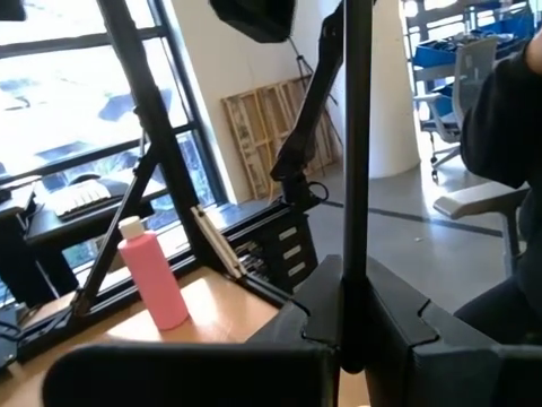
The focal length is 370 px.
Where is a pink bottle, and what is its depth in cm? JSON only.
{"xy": [141, 250], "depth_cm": 47.4}
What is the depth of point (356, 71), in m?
0.080
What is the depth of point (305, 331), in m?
0.063
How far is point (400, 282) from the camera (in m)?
0.084
